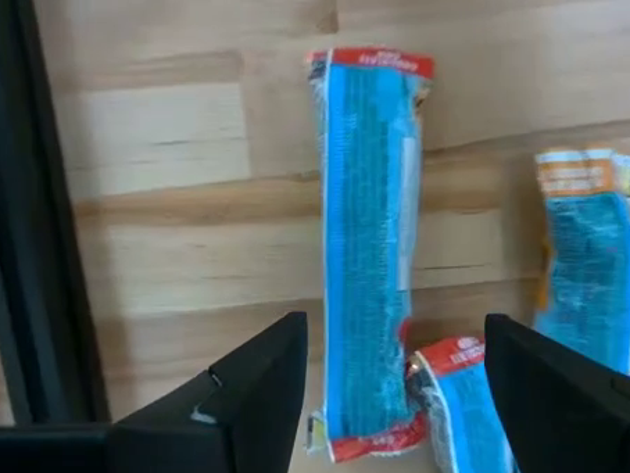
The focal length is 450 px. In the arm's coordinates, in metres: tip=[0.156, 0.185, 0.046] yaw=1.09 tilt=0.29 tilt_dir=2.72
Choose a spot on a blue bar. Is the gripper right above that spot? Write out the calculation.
Blue bar: at (365, 250)
Spot straight below the gripper: (391, 315)
Gap right in the image ≈ -0.007 m
Gap up in the image ≈ 0.020 m
Image right, in the arm's axes = (cos(yaw), sin(yaw)) = (cos(1.09), sin(1.09)) = (0.462, 0.887)
Image up, in the arm's axes = (-sin(yaw), cos(yaw)) = (-0.887, 0.462)
Move = gap right × image right + gap up × image up = -0.007 × (0.462, 0.887) + 0.020 × (-0.887, 0.462) = (-0.021, 0.003) m
Target = tip + move = (0.156, 0.185) + (-0.021, 0.003) = (0.135, 0.188) m
Distance to move = √((-0.021)² + 0.003²) = 0.021 m
Lined up (within 0.02 m)? 0.021 ≥ 0.02, so no
